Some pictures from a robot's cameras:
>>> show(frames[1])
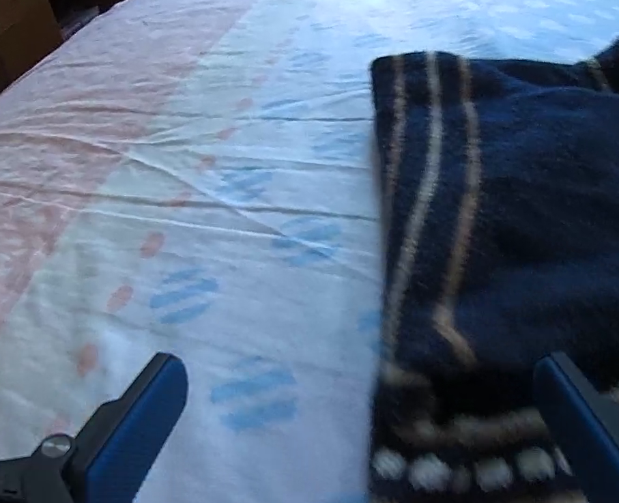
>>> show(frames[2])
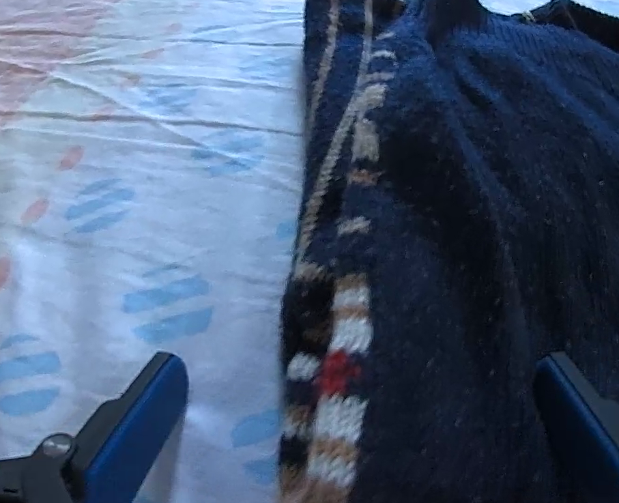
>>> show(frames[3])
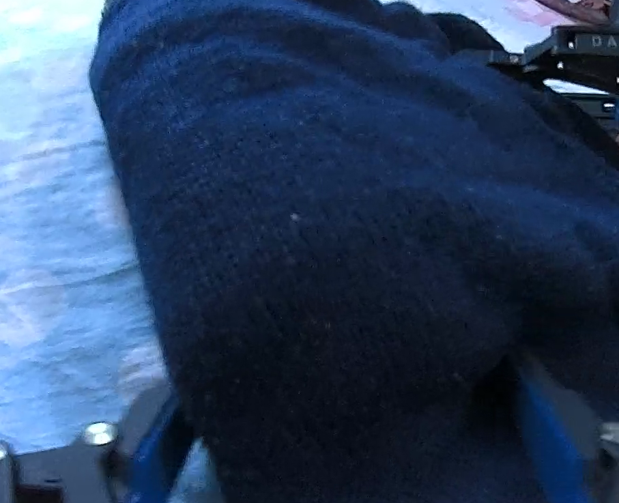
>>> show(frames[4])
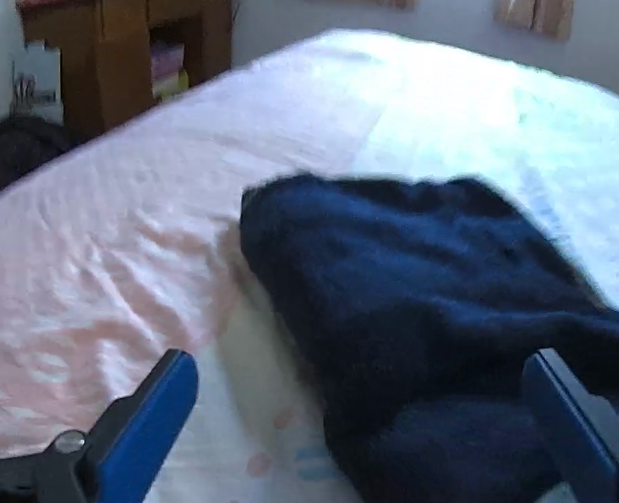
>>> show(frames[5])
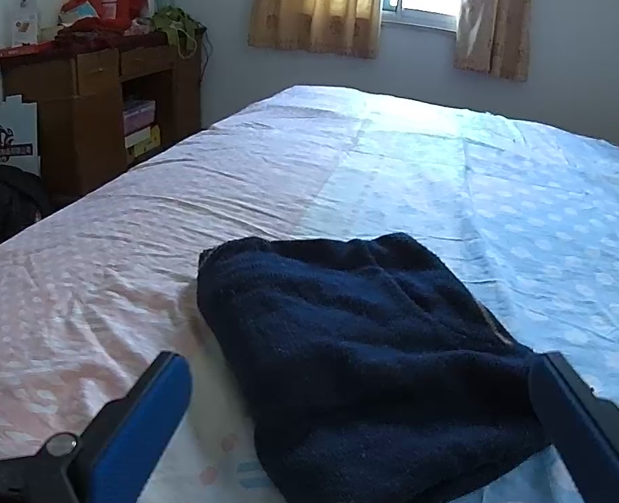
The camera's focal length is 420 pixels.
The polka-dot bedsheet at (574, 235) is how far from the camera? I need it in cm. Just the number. 38.1
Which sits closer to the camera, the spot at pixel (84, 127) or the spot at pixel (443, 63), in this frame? spot at pixel (84, 127)
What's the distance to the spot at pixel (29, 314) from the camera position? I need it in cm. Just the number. 31.7
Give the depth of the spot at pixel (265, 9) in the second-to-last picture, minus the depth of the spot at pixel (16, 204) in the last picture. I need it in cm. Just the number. 72.2
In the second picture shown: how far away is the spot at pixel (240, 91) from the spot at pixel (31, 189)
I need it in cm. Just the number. 10.9
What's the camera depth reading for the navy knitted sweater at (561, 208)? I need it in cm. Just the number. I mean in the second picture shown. 12.2
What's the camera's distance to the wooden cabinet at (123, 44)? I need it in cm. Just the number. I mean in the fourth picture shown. 156.0
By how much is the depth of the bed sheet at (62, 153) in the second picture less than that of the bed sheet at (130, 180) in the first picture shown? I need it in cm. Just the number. 6.0
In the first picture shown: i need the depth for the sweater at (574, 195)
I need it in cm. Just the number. 14.0
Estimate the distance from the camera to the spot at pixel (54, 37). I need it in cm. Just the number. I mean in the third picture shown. 21.2
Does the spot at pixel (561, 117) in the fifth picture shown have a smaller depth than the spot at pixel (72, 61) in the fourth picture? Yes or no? No.
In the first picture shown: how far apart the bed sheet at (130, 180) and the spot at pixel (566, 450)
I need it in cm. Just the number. 23.6
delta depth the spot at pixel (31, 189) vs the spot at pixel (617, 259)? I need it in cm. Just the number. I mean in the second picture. 3.3
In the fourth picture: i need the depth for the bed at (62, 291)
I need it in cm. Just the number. 25.7
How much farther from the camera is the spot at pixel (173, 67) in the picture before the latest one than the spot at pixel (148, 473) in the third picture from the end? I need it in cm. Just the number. 194.9
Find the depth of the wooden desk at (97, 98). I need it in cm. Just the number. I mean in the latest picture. 160.1
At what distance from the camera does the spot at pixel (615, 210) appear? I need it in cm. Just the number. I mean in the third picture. 12.0
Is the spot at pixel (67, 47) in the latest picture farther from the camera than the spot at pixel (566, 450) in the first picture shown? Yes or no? Yes.
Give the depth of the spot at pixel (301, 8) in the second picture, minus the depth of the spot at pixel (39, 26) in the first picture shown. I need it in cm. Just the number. -92.3
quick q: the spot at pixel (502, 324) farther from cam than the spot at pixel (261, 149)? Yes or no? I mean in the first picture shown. No.
